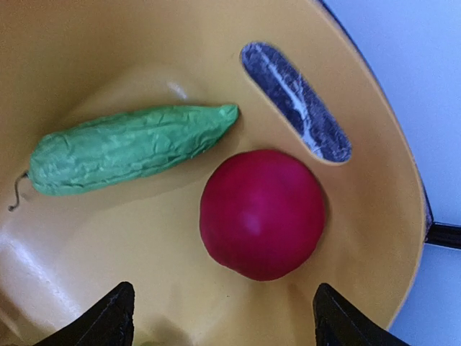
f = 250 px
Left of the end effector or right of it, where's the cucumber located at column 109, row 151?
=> Left.
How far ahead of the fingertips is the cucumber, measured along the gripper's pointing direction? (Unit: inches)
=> About 2.0 inches.
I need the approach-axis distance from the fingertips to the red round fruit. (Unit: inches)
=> About 1.7 inches.
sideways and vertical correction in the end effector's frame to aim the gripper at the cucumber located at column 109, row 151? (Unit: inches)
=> Left: 2.4 inches and up: 1.8 inches.
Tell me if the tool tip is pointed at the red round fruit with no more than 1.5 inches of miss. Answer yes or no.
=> Yes.
